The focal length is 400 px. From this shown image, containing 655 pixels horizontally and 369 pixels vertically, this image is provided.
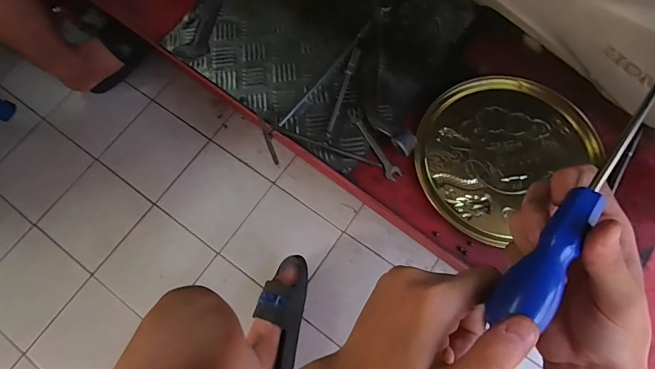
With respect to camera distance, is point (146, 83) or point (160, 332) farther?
point (146, 83)

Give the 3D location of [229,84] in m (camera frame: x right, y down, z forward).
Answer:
(-0.159, -0.162, 0.656)

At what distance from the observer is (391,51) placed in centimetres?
65.6

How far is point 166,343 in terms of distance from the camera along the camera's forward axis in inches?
12.71

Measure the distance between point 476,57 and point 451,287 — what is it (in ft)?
1.742

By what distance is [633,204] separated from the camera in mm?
565

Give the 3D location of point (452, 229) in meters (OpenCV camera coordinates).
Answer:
(0.171, 0.062, 0.552)

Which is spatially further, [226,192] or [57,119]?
[57,119]

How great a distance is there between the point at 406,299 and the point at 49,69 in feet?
3.484

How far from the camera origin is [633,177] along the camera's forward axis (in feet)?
1.909

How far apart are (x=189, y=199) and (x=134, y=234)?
14.3 cm

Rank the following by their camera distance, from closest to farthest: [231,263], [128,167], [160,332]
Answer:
[160,332] → [231,263] → [128,167]

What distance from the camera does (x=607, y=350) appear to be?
23.8cm

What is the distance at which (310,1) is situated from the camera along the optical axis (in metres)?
0.714

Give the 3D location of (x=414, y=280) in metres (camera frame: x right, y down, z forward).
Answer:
(0.050, 0.055, 0.230)

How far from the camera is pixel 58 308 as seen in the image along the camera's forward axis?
0.876 metres

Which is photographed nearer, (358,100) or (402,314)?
(402,314)

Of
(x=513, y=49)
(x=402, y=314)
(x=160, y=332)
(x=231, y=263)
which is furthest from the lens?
(x=231, y=263)

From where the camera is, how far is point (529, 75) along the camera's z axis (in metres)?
0.630

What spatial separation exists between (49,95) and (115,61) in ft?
0.724

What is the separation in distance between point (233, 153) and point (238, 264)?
0.865ft

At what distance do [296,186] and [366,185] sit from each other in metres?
0.374

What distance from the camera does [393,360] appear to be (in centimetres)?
22.0
